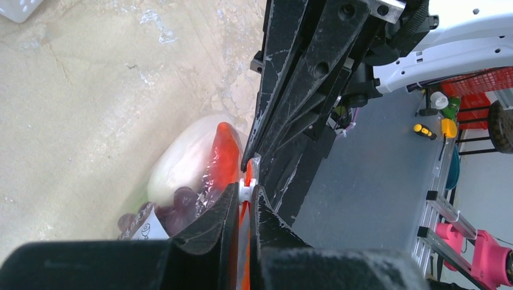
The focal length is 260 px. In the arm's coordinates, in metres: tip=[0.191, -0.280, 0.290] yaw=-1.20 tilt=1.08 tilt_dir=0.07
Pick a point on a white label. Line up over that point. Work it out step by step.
White label: pixel (150, 232)
Going straight down, the gripper lands at: (162, 188)
Gap right in the picture ≈ -0.036 m
Gap up in the picture ≈ -0.035 m
Picture right, in the arm's axes = (cos(yaw), sin(yaw)) = (cos(-1.20), sin(-1.20)) = (0.362, -0.932)
Picture up, in the arm's axes = (-sin(yaw), cos(yaw)) = (0.932, 0.362)
Move = gap right × picture right + gap up × picture up = -0.036 × (0.362, -0.932) + (-0.035) × (0.932, 0.362) = (-0.046, 0.021) m
Goal = tip + move = (0.191, -0.280) + (-0.046, 0.021) = (0.145, -0.259) m
Length of the move = √((-0.046)² + 0.021²) = 0.051 m
Lined up already (within 0.02 m)? 0.051 ≥ 0.02, so no
